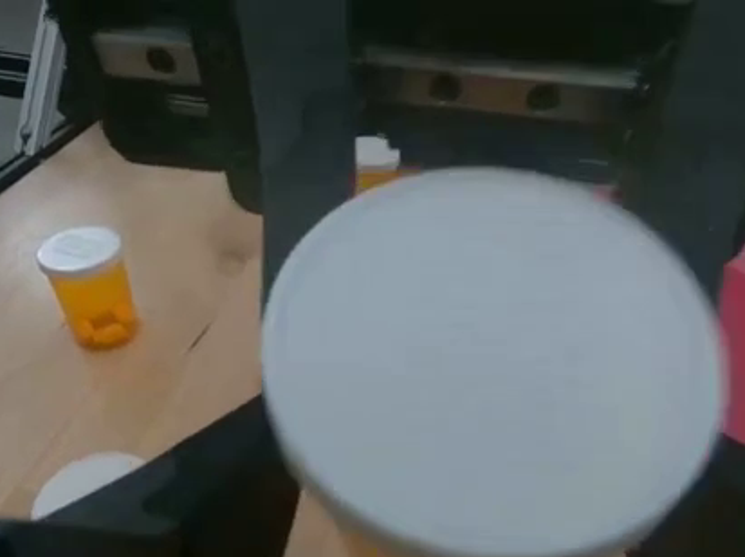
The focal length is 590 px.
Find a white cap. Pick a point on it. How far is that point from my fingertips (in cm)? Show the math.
Where the fingertips would meet: pixel (446, 423), depth: about 10.9 cm
White cap: pixel (493, 366), depth: about 6.2 cm
Forward = object depth - fingertip depth = 6.2 - 10.9 = -4.7 cm
Right of the fingertips: about 0.0 cm
Down from the fingertips: about -1.4 cm
Straight-line distance = sqrt(forward^2 + right^2 + down^2) = sqrt((-4.7)^2 + 0.0^2 + (-1.4)^2) = 4.9 cm
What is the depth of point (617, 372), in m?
0.06
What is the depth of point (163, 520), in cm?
6.0
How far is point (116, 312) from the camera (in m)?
0.35
